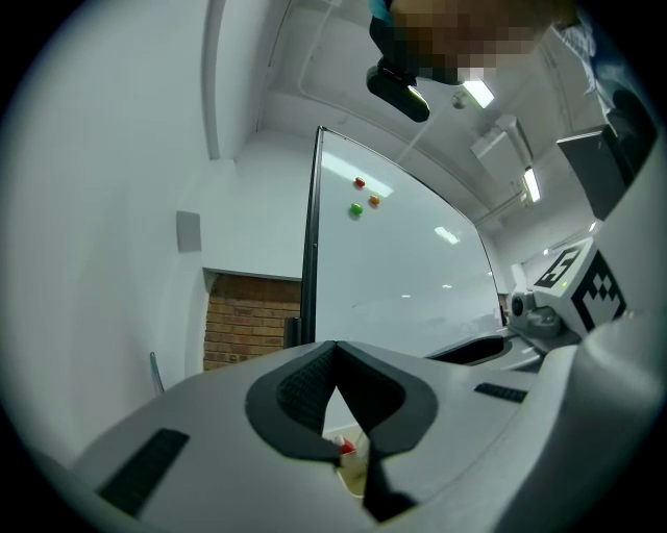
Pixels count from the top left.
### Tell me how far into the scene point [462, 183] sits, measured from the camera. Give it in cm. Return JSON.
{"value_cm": 196.9}

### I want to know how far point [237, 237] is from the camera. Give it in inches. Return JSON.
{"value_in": 34.9}

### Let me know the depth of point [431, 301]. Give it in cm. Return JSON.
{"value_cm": 34.3}

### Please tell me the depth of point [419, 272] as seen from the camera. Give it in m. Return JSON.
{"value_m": 0.355}

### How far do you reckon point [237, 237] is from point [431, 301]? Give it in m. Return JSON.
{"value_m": 1.039}

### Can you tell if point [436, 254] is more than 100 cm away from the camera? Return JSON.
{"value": false}

